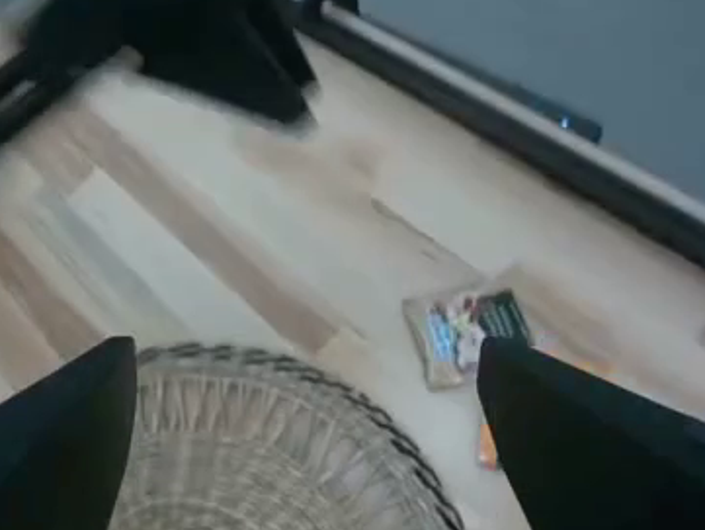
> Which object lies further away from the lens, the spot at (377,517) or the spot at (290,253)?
spot at (290,253)
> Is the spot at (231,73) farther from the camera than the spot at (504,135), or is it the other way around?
spot at (504,135)
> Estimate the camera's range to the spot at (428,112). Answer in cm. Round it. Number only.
55
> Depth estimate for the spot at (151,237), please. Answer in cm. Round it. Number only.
51
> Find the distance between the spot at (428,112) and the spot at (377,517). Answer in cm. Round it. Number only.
32
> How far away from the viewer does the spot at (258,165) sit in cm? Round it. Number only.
54
